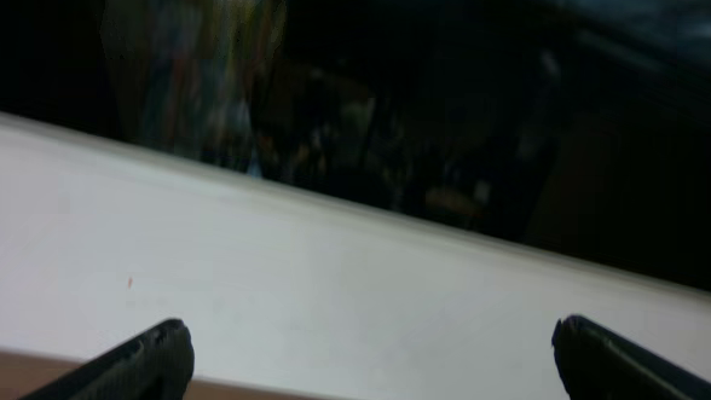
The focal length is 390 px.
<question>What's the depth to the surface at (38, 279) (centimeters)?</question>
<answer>It's 64.8cm away.</answer>
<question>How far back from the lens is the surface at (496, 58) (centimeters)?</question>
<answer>Approximately 65.9cm.</answer>
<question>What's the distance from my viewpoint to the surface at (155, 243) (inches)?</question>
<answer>It's 25.7in away.</answer>
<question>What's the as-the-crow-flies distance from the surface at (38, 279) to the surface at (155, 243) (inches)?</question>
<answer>I'd say 7.6in.</answer>
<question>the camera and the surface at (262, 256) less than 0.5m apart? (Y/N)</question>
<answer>N</answer>
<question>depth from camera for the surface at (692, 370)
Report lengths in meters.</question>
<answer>Approximately 0.848m.</answer>
